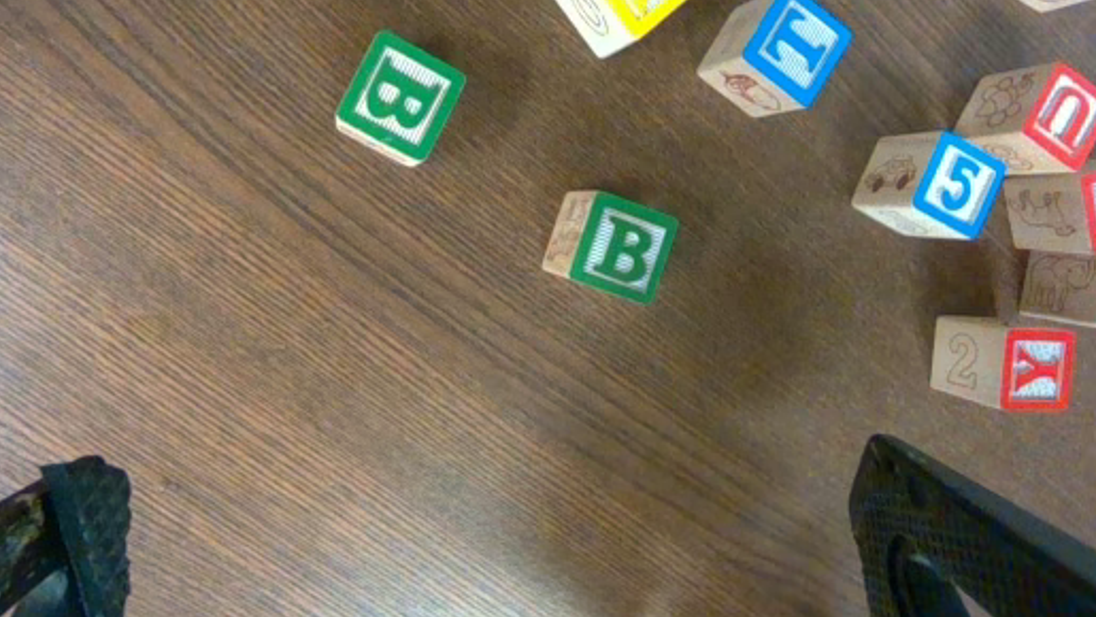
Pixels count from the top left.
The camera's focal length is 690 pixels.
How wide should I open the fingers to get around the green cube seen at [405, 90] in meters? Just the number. 0.029
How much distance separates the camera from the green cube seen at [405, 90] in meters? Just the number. 0.206
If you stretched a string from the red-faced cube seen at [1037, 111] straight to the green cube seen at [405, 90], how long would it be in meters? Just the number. 0.225
